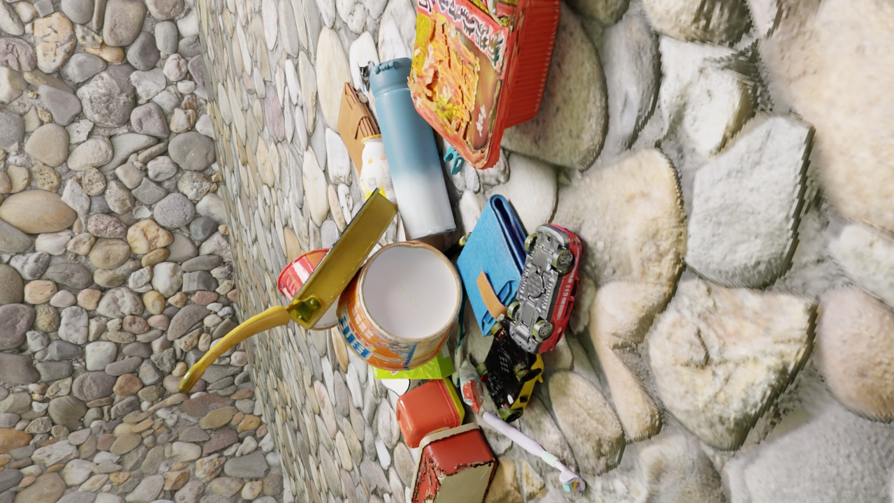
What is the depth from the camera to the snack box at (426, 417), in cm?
88.3
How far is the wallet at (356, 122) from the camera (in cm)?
98.1
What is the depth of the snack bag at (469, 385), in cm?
78.0
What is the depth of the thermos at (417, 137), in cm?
77.6
